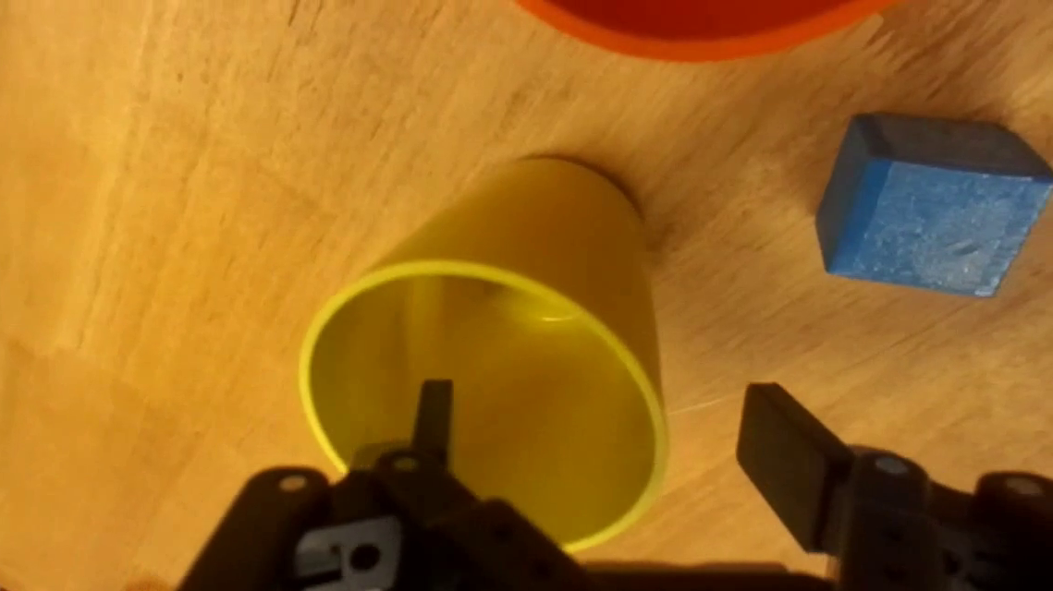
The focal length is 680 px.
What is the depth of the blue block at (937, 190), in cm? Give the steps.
Physical size ~ 3.8 cm
Edge pixels: (922, 288), (949, 120)
Size in pixels = sqrt((949 - 922)**2 + (288 - 120)**2) = 170 px
Distance from the camera = focal length * physical size / size in pixels = 680 * 3.8 / 170 = 15.2 cm
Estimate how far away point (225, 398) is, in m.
0.290
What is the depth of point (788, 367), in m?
0.204
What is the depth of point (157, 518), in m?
0.363
